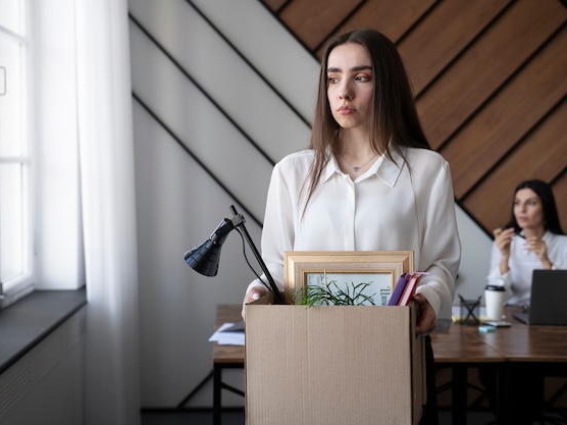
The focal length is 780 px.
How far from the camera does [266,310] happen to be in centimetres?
133

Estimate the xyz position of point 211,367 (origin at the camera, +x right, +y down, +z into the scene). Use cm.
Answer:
(-40, 86, 432)

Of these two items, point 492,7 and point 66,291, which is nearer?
point 66,291

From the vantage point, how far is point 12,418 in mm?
2476

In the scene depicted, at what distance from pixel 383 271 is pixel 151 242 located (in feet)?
9.57

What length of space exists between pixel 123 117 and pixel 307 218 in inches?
83.7

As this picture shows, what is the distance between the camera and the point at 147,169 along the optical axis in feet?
14.0

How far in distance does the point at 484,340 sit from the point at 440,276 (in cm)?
135

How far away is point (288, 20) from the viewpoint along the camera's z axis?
14.2ft

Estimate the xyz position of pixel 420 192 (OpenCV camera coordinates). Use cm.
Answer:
(31, -5, 177)

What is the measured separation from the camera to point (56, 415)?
122 inches

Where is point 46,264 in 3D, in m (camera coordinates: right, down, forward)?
(-1.10, 0.24, 3.63)

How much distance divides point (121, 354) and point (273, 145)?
143cm

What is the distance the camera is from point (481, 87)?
4.39m

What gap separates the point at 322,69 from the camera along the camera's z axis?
186 centimetres

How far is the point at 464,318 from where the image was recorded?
330 centimetres

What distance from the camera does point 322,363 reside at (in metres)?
1.34

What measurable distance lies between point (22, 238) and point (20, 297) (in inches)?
11.5

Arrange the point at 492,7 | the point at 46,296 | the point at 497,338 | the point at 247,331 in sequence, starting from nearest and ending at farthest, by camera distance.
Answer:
the point at 247,331 → the point at 497,338 → the point at 46,296 → the point at 492,7

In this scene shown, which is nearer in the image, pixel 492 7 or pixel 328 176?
pixel 328 176

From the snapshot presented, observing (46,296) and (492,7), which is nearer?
(46,296)

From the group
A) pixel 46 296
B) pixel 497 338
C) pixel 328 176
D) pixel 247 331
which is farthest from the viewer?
pixel 46 296

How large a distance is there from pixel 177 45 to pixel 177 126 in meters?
0.45
